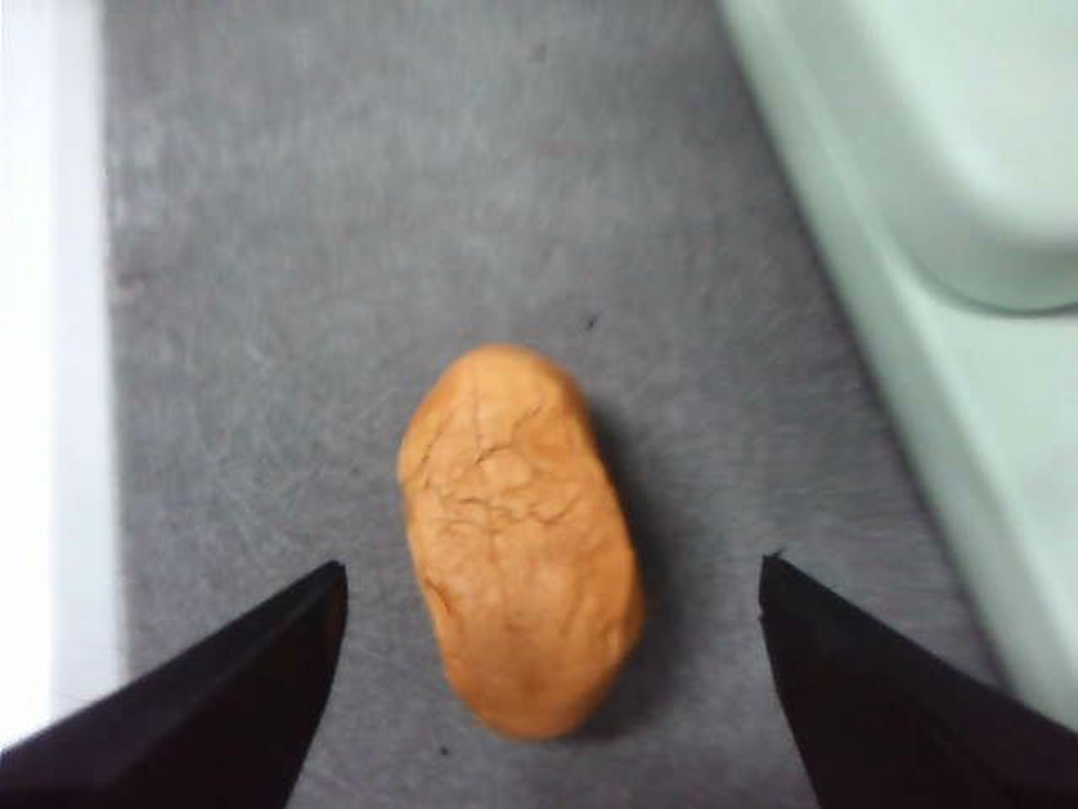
Give me the depth of the potato seen at (519, 536). Give it in inches. Answer: The potato seen at (519, 536) sits about 6.5 in away.
I'd like to know the width of the potato seen at (519, 536). Give it in inches. Answer: Around 1.9 in across.
Next: overall length of the potato seen at (519, 536). Give it in inches. Answer: Best guess, 3.5 in.
